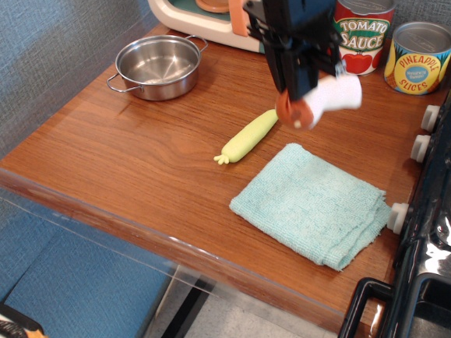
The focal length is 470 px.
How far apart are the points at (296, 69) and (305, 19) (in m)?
0.036
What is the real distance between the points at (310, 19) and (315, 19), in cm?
0.4
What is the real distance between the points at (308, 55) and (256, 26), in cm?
6.4
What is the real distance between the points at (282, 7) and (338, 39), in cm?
4.5
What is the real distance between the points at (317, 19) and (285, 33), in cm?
2.5
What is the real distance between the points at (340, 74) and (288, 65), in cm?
4.2
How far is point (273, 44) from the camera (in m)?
0.361
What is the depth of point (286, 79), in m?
0.385
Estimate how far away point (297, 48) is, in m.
0.344
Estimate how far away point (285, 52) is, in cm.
35.0
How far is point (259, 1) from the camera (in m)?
0.375
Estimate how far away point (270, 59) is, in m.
0.371
